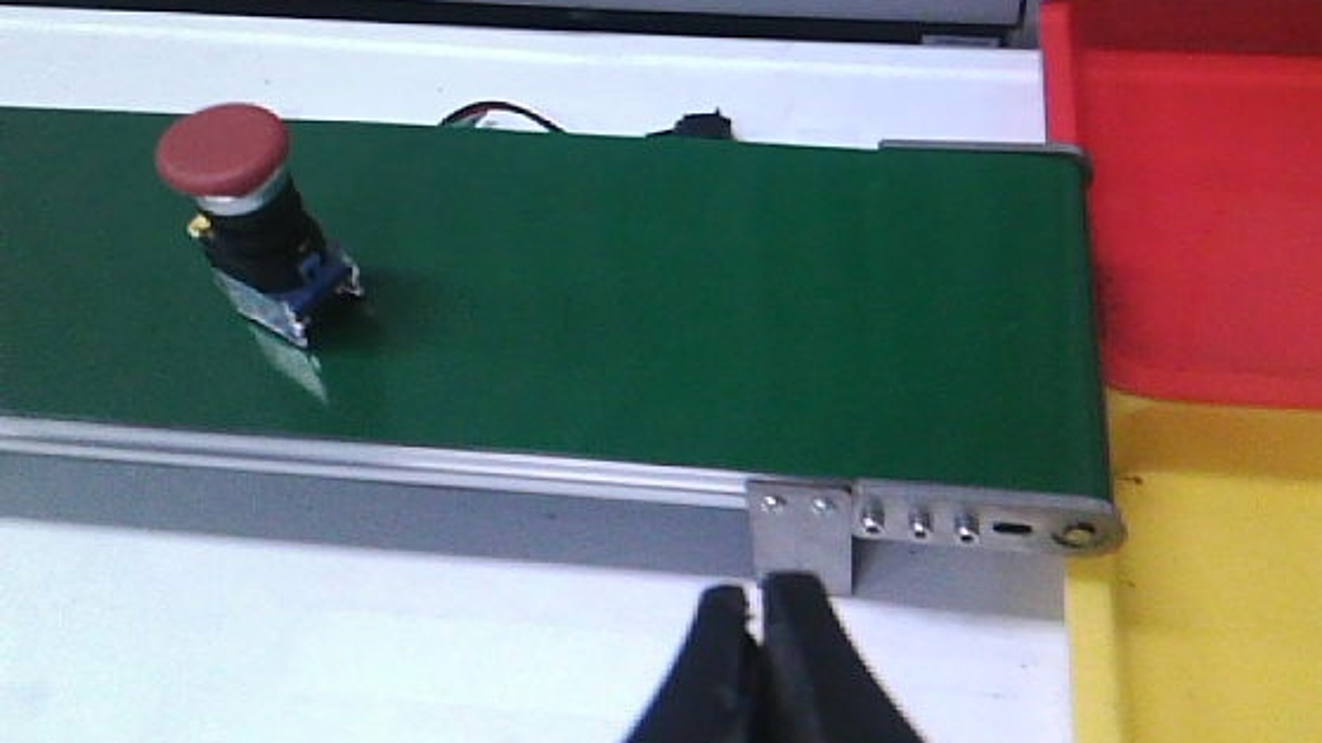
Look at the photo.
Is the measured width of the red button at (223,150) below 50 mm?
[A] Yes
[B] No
[A]
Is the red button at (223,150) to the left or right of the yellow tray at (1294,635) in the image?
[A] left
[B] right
[A]
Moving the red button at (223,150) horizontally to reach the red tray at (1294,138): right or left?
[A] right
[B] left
[A]
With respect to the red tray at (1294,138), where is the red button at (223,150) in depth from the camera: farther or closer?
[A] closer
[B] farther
[A]
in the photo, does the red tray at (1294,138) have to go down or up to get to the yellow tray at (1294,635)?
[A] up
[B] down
[B]
